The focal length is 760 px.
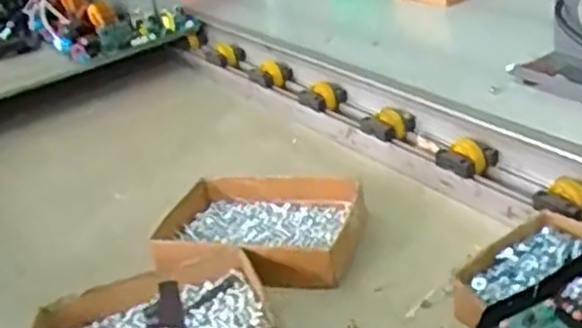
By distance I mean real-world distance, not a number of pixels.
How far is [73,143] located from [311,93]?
1.499 ft

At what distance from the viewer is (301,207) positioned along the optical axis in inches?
35.24

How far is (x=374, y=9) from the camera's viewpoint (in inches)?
54.73

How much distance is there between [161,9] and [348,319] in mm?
803

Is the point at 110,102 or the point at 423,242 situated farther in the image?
the point at 110,102

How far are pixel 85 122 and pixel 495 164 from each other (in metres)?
0.751

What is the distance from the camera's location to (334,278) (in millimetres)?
770

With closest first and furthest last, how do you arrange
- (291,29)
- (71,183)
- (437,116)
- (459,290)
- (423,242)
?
(459,290) → (423,242) → (437,116) → (71,183) → (291,29)

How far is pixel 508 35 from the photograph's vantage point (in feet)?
4.554

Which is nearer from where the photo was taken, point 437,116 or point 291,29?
point 437,116

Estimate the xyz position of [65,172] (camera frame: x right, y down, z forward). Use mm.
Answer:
(-372, 14, 1289)

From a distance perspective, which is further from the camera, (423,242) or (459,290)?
(423,242)

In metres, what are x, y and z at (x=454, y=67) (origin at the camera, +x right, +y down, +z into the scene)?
(0.309, -0.182, 1.414)

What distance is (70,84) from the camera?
4.239ft

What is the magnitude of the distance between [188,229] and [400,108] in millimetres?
310

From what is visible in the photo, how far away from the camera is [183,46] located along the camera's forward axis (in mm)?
1372

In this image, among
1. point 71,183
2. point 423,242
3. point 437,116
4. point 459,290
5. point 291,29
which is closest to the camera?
point 459,290

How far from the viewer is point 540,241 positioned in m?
0.712

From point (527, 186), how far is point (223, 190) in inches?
13.97

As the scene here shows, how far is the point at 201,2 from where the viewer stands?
1543mm

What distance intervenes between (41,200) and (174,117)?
0.266 meters

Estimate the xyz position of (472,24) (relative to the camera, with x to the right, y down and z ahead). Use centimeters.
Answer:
(33.5, -25.6, 137.2)

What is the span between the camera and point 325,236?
833 mm
